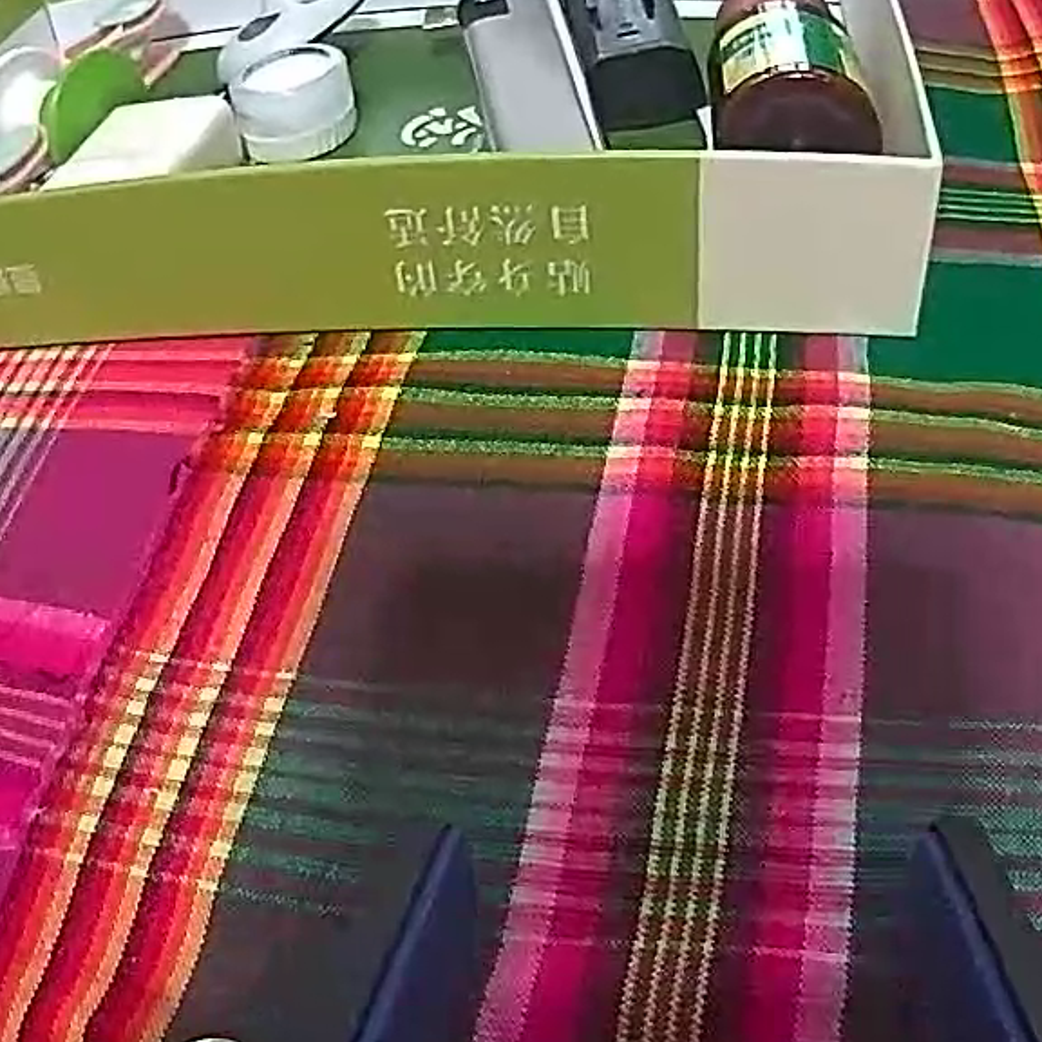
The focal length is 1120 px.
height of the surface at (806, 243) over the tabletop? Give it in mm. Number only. 19
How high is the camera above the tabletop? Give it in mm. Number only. 121
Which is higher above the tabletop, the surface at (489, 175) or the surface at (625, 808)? surface at (489, 175)
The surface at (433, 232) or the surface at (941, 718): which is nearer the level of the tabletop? surface at (941, 718)
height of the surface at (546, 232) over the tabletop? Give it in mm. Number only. 21
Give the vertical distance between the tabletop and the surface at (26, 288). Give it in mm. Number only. 16
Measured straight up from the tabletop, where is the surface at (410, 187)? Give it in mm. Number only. 31
